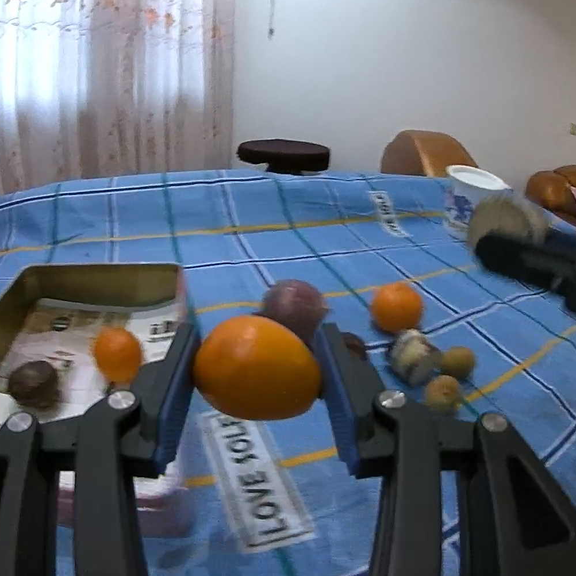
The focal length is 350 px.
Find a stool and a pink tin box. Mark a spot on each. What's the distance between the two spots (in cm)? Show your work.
Stool: at (284, 153), depth ≈ 210.3 cm
Pink tin box: at (60, 287), depth ≈ 27.7 cm
Difference in the image plane ≈ 68.5 cm
Depth difference = 210.3 - 27.7 = 182.6 cm
Straight-line distance = √(difference in the image plane² + depth difference²) = √(68.5² + 182.6²) = 195.0 cm
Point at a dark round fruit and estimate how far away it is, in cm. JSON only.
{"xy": [32, 382], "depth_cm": 17.0}
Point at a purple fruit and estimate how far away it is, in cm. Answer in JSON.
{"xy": [295, 304], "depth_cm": 24.7}
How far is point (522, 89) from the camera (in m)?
1.935
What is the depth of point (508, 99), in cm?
200.6
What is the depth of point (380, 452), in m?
0.064
